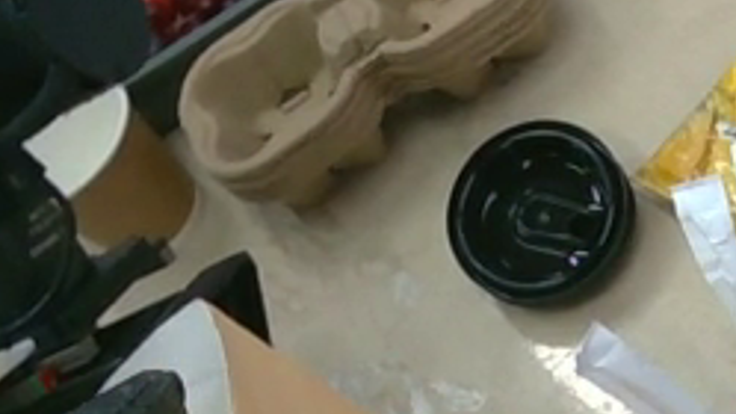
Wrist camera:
To pick up the black lid at (539, 202), how wide is it across? Tell me briefly. About 8.7 cm, judging by the image.
What depth would a depth sensor at the camera report for the black lid at (539, 202)? Tell me briefly. It's about 57.0 cm away.
